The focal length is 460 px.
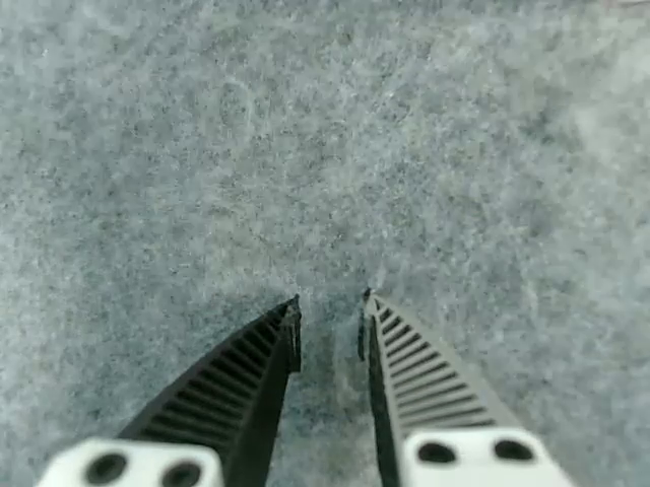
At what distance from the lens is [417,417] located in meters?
0.076

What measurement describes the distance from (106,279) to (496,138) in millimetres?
119

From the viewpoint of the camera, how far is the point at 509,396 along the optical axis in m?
0.113

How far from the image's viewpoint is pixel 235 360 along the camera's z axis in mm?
103

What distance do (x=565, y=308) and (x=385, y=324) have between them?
0.045m

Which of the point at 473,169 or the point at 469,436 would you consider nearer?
the point at 469,436

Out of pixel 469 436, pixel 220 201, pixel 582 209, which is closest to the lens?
pixel 469 436

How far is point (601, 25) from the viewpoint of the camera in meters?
0.108

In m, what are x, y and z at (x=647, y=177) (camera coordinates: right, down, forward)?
(0.075, -0.015, 0.106)

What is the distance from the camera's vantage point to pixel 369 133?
0.122m

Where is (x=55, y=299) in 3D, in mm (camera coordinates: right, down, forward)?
(-85, 18, 145)

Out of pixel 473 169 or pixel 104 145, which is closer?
pixel 473 169

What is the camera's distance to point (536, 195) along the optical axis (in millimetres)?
112

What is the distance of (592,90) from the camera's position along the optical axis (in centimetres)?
10.9

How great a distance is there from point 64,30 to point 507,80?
5.32 inches

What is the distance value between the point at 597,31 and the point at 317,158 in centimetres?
7.4

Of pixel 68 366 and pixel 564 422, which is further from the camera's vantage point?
pixel 68 366

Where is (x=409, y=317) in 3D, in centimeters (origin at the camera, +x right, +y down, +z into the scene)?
(2.0, 1.7, 10.5)

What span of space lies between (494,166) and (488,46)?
3.0 cm

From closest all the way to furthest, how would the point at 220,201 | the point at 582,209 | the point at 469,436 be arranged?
the point at 469,436 → the point at 582,209 → the point at 220,201

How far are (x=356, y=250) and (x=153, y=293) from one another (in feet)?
0.206

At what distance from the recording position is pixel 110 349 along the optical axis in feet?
0.461

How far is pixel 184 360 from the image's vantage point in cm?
13.4
